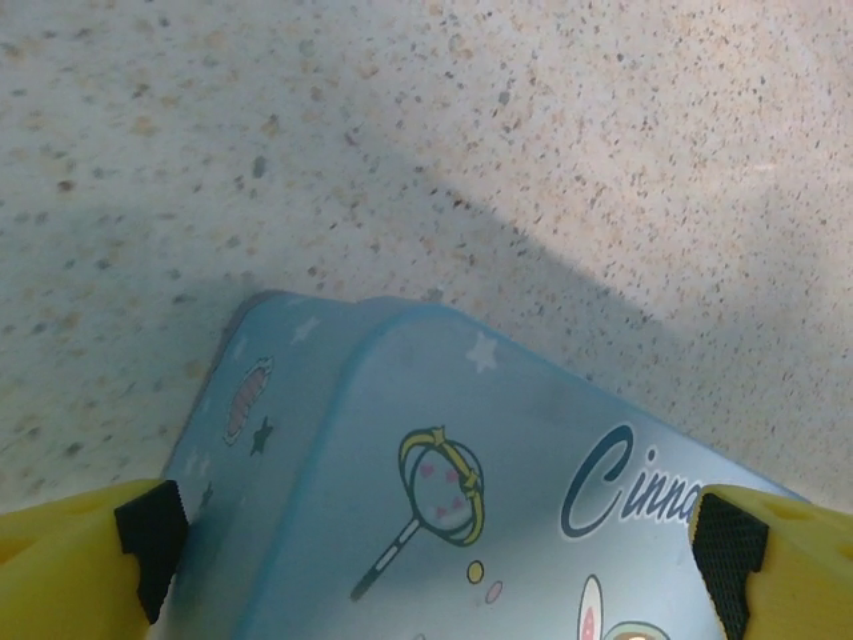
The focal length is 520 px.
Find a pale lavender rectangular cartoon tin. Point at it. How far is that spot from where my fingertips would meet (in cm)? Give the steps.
Where the fingertips would meet: at (433, 509), depth ≈ 9.3 cm
Pale lavender rectangular cartoon tin: at (392, 474), depth ≈ 7.7 cm
Ahead = object depth - fingertip depth = 7.7 - 9.3 = -1.6 cm
Right of the fingertips ≈ -0.6 cm
Down from the fingertips ≈ -1.1 cm
Straight-line distance = √(ahead² + right² + down²) = √((-1.6)² + (-0.6)² + (-1.1)²) = 2.0 cm
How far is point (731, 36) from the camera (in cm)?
23.6
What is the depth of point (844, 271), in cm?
33.4
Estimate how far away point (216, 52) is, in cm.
12.1
